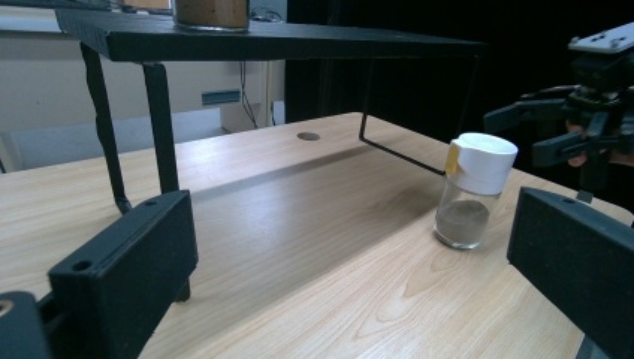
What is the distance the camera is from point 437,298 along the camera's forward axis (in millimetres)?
333

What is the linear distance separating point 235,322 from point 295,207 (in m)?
0.21

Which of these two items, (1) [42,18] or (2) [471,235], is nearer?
(2) [471,235]

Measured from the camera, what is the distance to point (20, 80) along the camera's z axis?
4.164 ft

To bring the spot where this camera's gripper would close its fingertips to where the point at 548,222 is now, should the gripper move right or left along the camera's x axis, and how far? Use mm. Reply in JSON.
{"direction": "right", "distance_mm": 50}

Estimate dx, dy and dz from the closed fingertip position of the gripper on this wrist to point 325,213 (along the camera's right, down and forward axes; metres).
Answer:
(0.002, 0.040, 0.354)

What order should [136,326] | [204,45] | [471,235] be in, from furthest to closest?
1. [471,235]
2. [204,45]
3. [136,326]

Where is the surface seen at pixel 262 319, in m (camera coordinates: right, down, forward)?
(-0.049, 0.126, 0.293)

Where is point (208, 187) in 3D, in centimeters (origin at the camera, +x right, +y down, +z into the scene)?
(-17.0, 1.2, 50.9)

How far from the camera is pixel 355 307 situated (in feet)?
1.03

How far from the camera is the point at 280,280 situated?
0.34 metres

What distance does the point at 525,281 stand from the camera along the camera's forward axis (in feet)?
1.20

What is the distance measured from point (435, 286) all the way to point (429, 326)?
0.194 feet

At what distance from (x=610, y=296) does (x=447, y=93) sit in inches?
50.31

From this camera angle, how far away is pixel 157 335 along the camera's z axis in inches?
10.55

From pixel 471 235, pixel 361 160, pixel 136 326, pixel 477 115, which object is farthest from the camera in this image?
pixel 477 115

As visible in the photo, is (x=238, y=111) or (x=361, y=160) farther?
(x=238, y=111)

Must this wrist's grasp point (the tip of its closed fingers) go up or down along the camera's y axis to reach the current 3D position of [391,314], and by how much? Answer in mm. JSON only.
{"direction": "down", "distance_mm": 121}

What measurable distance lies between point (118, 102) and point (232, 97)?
2.056 ft

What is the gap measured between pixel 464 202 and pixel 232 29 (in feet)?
0.99

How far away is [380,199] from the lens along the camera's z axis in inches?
20.41

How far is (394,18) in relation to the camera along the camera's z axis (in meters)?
1.32

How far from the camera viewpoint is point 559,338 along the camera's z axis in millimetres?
299

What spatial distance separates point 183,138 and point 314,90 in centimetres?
109.6

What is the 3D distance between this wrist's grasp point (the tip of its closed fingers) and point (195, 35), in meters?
0.16

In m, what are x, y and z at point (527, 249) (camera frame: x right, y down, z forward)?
(0.060, 0.020, 0.092)

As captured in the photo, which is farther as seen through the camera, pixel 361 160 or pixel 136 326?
pixel 361 160
